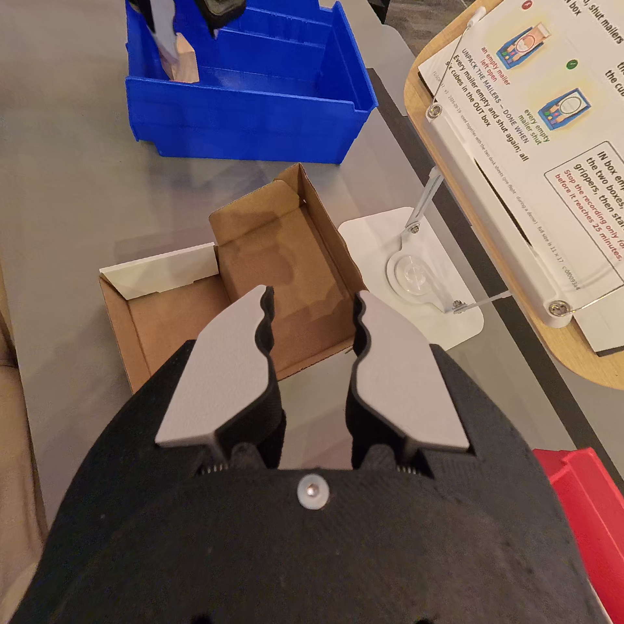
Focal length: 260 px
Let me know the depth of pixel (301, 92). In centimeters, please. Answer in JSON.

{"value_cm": 45.8}

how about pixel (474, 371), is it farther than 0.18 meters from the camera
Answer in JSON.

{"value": true}

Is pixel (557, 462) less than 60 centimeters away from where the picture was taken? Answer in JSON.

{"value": true}

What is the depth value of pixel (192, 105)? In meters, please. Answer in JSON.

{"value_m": 0.288}

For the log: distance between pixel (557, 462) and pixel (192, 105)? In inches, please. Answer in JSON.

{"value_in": 20.4}

